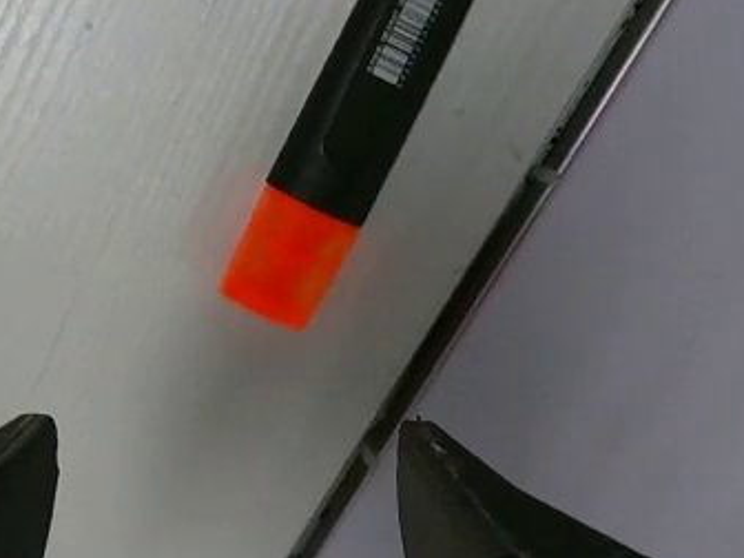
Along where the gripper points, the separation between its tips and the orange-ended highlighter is 9.4 centimeters.
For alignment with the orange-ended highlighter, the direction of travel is right.
